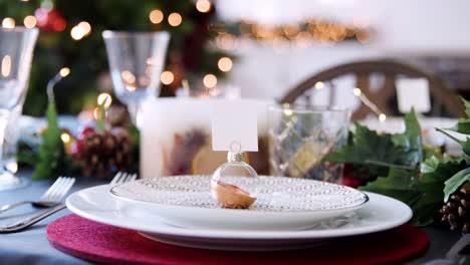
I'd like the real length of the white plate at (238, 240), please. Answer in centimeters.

Estimated 25.5 centimeters.

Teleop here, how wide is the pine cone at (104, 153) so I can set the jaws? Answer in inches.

Maybe 2.4 inches.

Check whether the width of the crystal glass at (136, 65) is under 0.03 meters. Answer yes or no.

no

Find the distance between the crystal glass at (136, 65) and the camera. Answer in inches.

54.0 inches from the camera.

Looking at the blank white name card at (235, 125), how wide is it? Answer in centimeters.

3.7 centimeters, roughly.

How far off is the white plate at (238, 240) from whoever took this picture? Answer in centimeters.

Its depth is about 81.5 centimeters.

